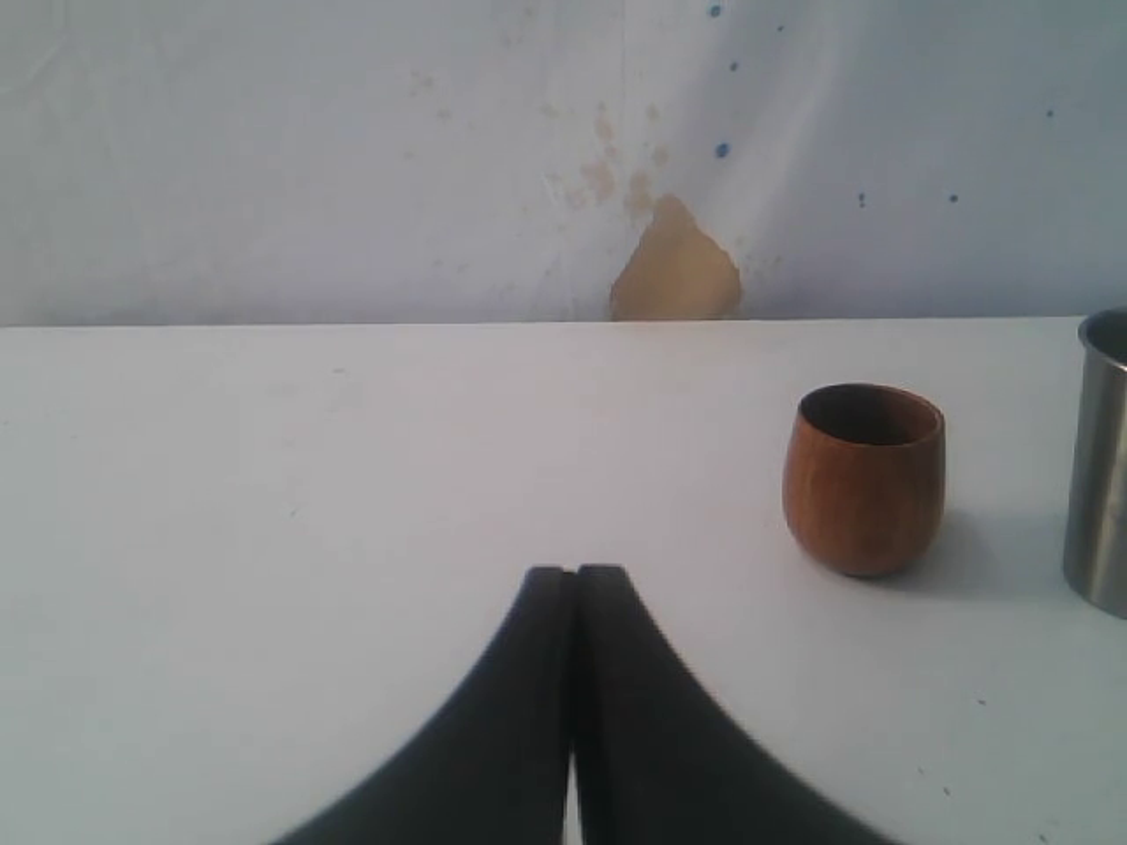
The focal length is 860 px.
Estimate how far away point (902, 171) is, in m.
0.640
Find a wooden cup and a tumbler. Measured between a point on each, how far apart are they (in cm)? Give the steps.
Wooden cup: at (863, 481), depth: about 38.2 cm
Tumbler: at (1104, 462), depth: about 36.1 cm
Difference in the image plane: about 9.2 cm
Depth difference = 38.2 - 36.1 = 2.1 cm
Distance = sqrt(difference in the image plane^2 + depth difference^2) = sqrt(9.2^2 + 2.1^2) = 9.4 cm
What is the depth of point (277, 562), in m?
0.450
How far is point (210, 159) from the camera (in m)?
0.676
